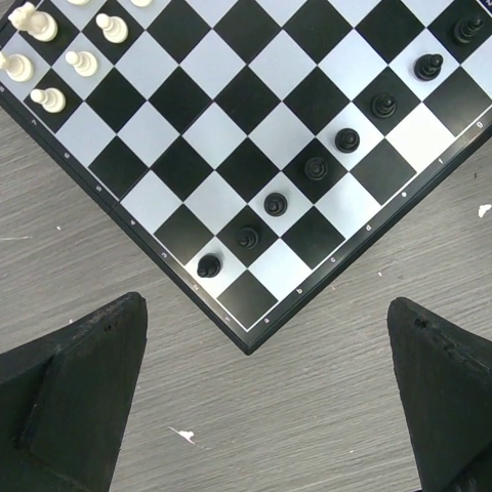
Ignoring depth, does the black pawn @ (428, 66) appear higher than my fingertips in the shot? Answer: yes
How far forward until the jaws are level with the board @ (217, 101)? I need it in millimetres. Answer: 179
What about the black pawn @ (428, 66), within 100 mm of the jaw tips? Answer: no
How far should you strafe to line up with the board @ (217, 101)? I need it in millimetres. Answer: 34 left
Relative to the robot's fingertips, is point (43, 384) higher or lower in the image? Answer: lower
